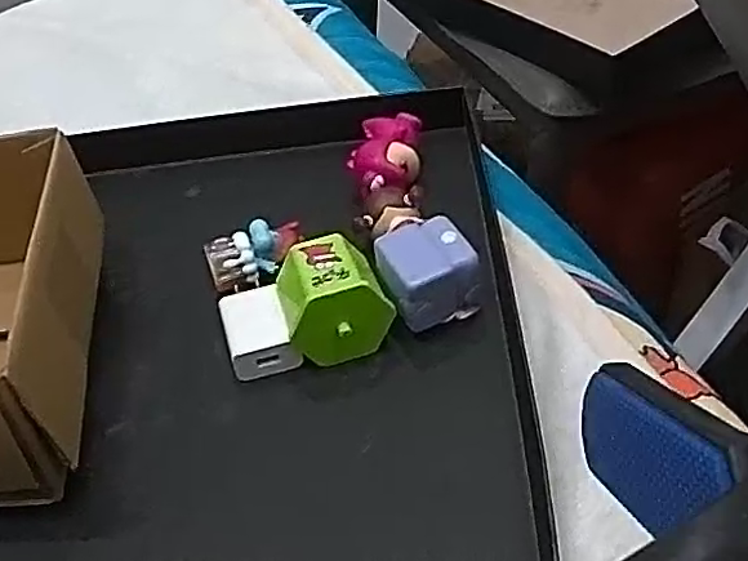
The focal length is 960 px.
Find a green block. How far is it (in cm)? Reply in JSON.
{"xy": [332, 299], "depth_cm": 47.9}
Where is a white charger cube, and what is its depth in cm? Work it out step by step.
Position in the image: (258, 334)
Edge pixels: (246, 290), (270, 376)
Span in pixels = √((270 − 246)² + (376 − 290)²) = 89 px
True span ≈ 5.0 cm
Distance = focal length × true span ÷ span in pixels = 960 × 5.0 ÷ 89 = 53.9 cm
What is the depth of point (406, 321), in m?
0.507
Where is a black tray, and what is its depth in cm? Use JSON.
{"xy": [310, 499], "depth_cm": 44.2}
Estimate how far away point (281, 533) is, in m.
0.429
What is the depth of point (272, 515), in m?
0.437
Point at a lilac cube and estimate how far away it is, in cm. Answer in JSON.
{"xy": [428, 274], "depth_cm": 48.7}
